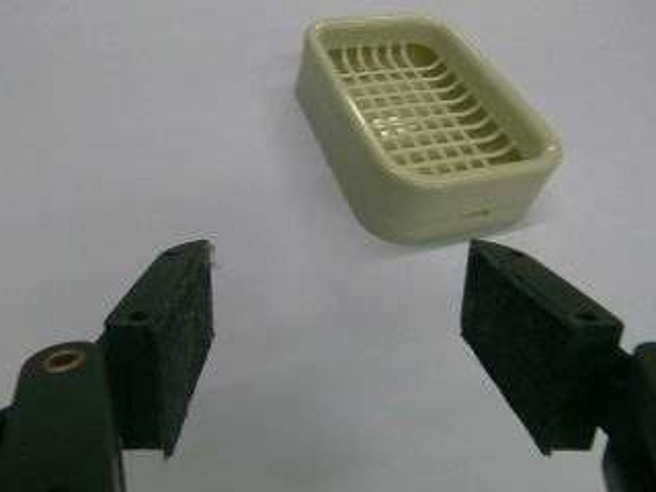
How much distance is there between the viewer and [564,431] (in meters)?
0.07

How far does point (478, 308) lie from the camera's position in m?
0.10

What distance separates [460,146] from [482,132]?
17mm

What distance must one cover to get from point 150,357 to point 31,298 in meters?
0.11

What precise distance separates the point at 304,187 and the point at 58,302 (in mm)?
107

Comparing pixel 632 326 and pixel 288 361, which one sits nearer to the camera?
pixel 288 361

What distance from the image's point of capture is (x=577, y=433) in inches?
2.93

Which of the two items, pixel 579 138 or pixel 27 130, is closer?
pixel 27 130

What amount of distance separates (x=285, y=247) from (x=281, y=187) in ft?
0.11

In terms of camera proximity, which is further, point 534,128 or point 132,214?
point 534,128

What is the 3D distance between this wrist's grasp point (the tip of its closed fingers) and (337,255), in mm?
65

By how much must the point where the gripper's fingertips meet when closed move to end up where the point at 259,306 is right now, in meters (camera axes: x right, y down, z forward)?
(-0.025, 0.014, 0.045)

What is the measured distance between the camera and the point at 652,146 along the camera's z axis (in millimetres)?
259

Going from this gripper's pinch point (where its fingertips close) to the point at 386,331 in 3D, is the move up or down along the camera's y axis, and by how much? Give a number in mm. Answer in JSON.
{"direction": "down", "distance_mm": 23}

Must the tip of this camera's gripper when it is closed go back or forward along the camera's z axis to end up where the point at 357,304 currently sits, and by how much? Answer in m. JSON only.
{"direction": "forward", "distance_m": 0.052}

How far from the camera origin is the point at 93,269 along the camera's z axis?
0.16 meters

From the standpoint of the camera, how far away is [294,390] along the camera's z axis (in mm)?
143

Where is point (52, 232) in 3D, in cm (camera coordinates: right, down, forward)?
(-10.6, -0.5, 16.2)

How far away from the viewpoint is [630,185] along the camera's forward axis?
235mm

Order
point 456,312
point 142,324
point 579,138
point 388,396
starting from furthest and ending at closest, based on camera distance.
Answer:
point 579,138
point 456,312
point 388,396
point 142,324

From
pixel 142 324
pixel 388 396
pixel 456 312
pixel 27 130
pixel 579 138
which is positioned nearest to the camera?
pixel 142 324

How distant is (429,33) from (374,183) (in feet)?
0.38

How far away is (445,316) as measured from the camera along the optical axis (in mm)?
169

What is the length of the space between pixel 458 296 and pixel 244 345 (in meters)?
0.08

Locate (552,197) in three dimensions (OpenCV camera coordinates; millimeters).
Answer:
(106, -23, 220)

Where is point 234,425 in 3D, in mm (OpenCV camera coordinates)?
(-29, 55, 133)

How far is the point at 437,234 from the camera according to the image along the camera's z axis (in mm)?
188
